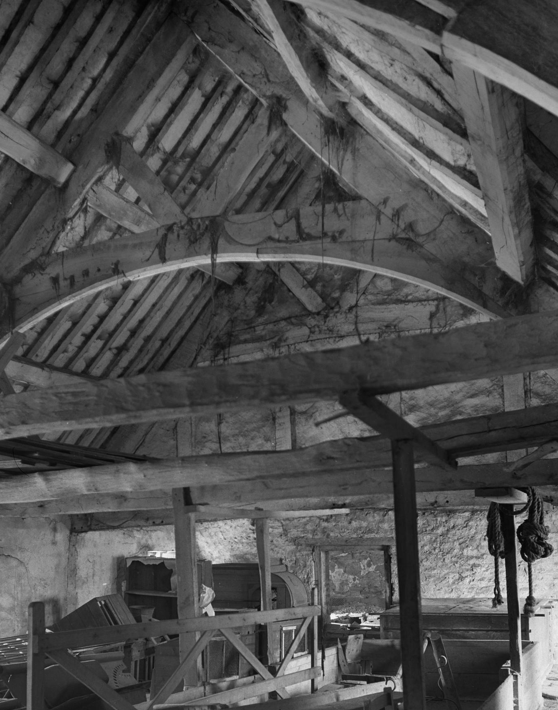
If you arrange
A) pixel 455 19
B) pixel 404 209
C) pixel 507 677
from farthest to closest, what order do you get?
pixel 507 677, pixel 404 209, pixel 455 19

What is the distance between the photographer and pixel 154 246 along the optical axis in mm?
7496

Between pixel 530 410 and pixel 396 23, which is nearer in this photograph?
pixel 396 23

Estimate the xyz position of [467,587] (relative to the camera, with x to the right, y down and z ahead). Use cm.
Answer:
(287, 354, 1263)

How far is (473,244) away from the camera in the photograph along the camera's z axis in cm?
617

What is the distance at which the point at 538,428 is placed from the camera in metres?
5.57

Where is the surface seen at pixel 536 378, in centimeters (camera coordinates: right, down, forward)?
(375, 34, 1217)

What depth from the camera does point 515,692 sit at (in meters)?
8.30

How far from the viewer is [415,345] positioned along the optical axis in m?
3.27

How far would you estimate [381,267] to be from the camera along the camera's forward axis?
6.53 m

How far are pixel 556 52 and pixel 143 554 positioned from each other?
13.9 meters

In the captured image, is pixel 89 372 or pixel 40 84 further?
pixel 89 372

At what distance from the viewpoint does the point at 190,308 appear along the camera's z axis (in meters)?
13.3

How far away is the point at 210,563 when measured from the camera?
416 inches

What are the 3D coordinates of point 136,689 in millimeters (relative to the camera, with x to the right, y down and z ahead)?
(-1331, 3118, 7668)

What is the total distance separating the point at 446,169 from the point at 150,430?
10488mm

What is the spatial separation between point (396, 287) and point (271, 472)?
7053 millimetres

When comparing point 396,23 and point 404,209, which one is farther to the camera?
point 404,209

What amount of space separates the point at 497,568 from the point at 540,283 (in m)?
3.81

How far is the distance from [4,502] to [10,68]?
379cm

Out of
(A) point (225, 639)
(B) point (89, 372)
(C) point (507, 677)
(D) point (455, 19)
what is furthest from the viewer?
(B) point (89, 372)

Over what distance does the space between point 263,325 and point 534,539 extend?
6.79 metres

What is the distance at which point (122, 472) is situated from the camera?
21.4 ft
